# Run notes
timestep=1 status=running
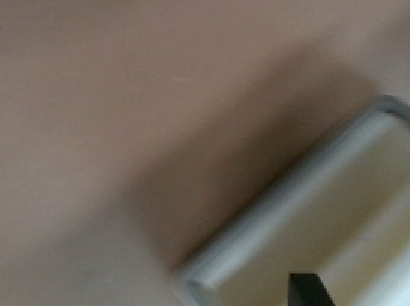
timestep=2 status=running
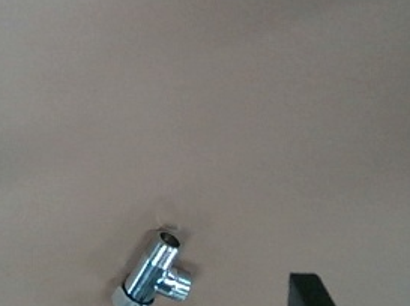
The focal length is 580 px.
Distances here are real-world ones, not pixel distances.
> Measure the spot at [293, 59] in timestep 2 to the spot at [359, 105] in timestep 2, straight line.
2.1 in
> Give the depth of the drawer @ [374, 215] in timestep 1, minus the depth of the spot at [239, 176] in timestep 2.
8.0 in
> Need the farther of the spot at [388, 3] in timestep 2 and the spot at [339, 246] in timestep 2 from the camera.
the spot at [339, 246] in timestep 2
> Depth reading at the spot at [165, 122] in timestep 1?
15.3 in
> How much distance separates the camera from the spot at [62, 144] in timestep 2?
13.7 in
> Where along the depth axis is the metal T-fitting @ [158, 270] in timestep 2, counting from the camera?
14.8 in
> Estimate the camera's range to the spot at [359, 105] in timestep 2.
14.2 in
